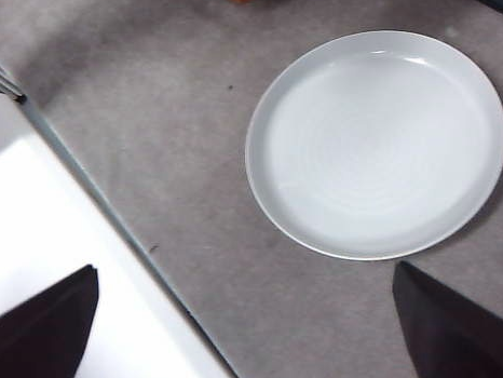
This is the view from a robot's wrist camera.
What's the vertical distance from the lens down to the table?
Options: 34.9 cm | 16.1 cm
34.9 cm

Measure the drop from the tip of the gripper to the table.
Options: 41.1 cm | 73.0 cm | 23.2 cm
23.2 cm

